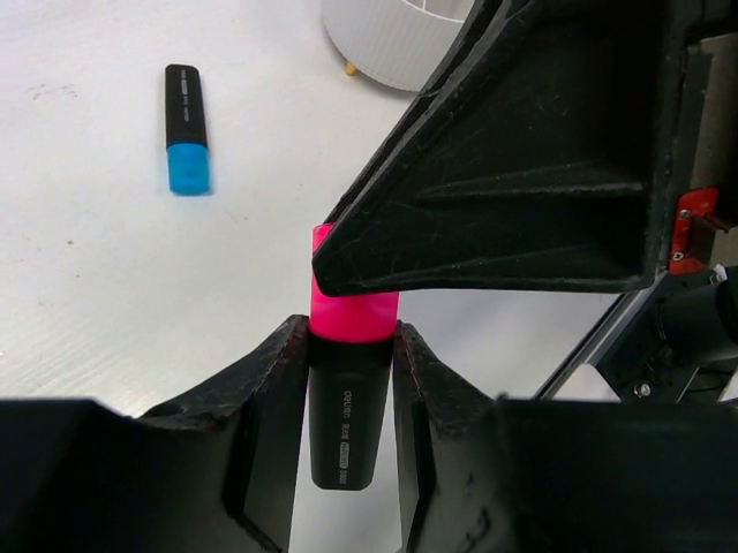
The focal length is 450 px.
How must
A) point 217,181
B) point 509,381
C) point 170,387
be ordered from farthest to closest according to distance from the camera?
point 509,381 → point 217,181 → point 170,387

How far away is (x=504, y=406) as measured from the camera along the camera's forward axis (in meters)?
0.034

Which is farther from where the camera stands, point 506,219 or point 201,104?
point 201,104

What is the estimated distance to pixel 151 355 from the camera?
0.272 meters

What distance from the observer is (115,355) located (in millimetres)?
266

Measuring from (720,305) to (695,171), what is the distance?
0.345 metres

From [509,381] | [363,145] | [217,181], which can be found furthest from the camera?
[363,145]

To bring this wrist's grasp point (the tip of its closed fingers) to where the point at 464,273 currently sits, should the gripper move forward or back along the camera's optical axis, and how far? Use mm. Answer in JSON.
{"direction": "back", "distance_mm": 35}

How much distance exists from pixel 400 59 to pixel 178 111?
0.175 m

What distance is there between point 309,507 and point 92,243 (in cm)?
21.2

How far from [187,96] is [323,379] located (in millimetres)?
273

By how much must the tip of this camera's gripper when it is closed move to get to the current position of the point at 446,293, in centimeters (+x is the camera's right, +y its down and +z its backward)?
(6.7, -0.7, -20.6)

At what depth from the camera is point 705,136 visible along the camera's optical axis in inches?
3.28

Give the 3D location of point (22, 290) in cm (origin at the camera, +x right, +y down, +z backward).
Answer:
(-20.2, 0.6, -26.1)

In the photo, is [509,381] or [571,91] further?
[509,381]

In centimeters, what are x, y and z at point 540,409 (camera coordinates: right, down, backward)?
(1.3, 1.0, -3.4)

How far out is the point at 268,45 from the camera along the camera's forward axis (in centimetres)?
37.9

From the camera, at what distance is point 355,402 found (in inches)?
5.59

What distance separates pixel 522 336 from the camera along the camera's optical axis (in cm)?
36.4

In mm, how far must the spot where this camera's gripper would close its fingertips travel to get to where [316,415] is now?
29

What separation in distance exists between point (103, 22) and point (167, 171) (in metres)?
0.133

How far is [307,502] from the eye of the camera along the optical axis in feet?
0.894

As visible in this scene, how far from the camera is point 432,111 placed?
0.332ft

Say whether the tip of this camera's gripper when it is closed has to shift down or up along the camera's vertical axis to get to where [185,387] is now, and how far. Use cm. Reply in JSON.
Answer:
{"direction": "down", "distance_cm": 4.8}

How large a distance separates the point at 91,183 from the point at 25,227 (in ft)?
0.153

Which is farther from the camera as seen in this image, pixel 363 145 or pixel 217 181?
pixel 363 145

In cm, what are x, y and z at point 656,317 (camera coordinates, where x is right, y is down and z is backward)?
(25.6, 3.3, -39.9)
